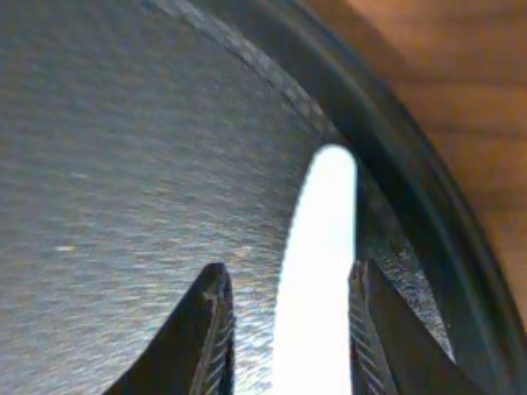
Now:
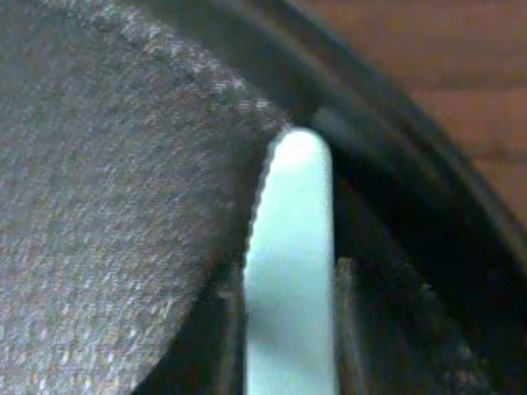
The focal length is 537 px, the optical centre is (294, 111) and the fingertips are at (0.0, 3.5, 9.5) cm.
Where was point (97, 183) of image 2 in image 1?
[212, 159]
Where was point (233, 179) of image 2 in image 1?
[300, 174]
